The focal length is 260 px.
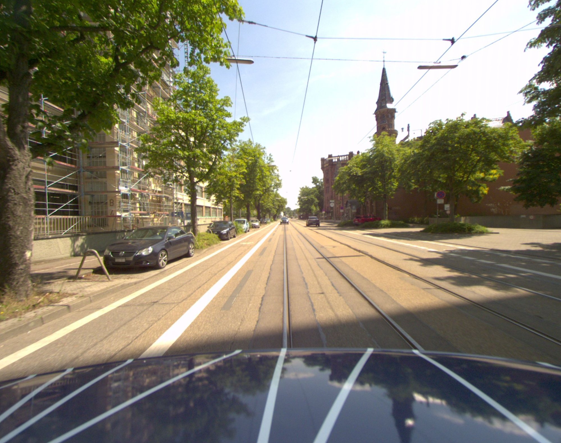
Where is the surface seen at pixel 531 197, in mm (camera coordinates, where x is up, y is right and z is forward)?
(2294, 23669, 23700)

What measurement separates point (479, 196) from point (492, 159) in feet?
45.7

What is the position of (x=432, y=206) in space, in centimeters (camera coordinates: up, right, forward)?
(220, 2290, 3812)

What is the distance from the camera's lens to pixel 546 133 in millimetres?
23678

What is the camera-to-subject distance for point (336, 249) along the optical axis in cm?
1239

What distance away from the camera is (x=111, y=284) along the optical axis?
7169mm

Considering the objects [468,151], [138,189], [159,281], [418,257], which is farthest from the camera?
[138,189]

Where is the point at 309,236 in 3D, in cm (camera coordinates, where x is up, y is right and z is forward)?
(-119, 235, 2074)

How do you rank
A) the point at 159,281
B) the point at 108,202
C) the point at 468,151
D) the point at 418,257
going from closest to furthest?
the point at 159,281, the point at 418,257, the point at 468,151, the point at 108,202

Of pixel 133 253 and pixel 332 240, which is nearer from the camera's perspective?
pixel 133 253

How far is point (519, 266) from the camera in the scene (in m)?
7.45

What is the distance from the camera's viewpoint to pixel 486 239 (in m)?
14.0

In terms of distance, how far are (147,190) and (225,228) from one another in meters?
14.0

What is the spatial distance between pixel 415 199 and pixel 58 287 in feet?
139

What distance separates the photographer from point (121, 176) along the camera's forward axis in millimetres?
22385

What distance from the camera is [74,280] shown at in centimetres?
746

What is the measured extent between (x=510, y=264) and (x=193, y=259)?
11.4m

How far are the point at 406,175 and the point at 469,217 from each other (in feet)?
56.3

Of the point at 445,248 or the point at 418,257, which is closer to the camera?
the point at 418,257

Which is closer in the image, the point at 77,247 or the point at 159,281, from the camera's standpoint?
the point at 159,281

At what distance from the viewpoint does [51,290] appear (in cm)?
649

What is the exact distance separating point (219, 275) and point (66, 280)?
14.1ft

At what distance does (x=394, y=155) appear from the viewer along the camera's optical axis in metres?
28.0
